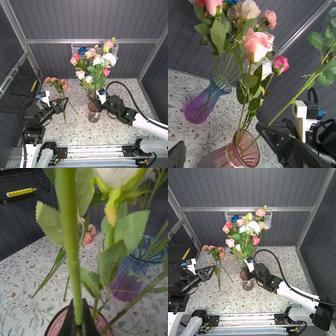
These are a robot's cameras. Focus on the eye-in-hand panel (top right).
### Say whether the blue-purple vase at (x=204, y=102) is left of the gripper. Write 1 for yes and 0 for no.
1

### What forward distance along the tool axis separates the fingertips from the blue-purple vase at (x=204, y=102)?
299 millimeters

